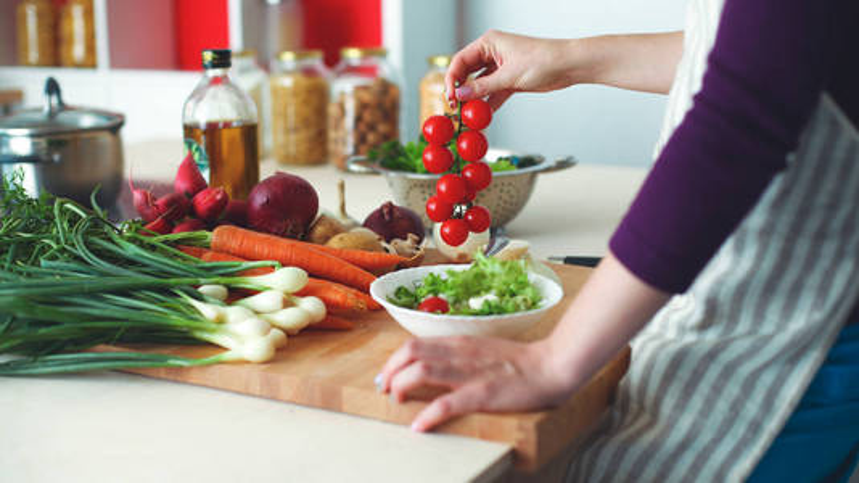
The white ceramic bowl sits 107.9 centimeters from the camera.
The vector from pixel column 18, row 392 to the wooden cutting board @ column 367, row 353 has a length of 28.2 centimeters.
The glass jar with lid @ column 362, row 103 lies at roughly 213.6 centimeters from the camera.
